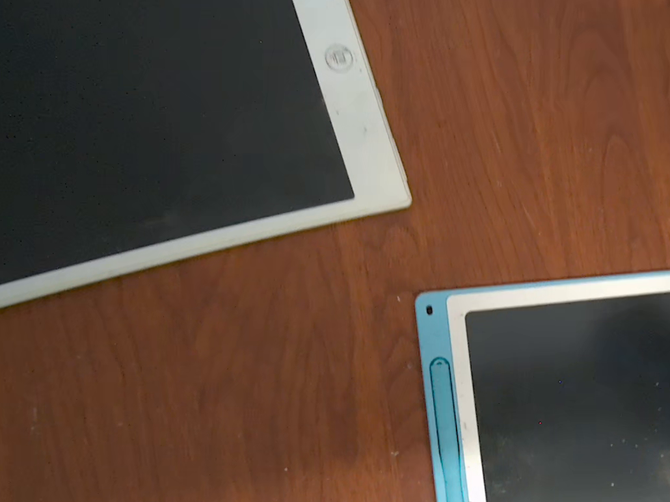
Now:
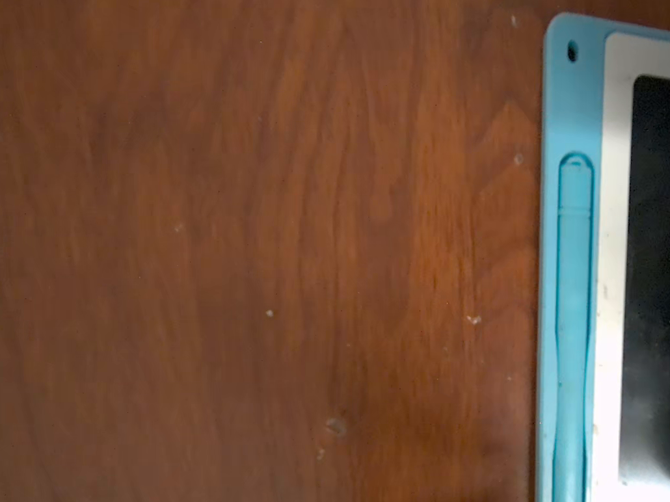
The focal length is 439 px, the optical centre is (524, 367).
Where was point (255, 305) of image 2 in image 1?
[280, 466]
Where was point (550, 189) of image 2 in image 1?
[427, 378]
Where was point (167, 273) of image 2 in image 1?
[237, 458]
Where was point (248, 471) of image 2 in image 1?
out of view
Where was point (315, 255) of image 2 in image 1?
[308, 435]
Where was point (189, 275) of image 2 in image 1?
[247, 457]
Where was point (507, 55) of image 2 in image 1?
[397, 317]
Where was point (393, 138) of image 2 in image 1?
[343, 370]
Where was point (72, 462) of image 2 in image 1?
out of view
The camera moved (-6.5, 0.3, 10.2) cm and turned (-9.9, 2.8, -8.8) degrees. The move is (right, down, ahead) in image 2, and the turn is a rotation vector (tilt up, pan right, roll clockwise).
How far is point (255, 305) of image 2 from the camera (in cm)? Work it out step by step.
In image 1: (280, 466)
Lens distortion: small, but non-square pixels can throw off triangulation
Estimated depth: about 10.8 cm
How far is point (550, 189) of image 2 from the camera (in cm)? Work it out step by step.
In image 1: (427, 378)
Lens distortion: small, but non-square pixels can throw off triangulation
Estimated depth: about 11.8 cm
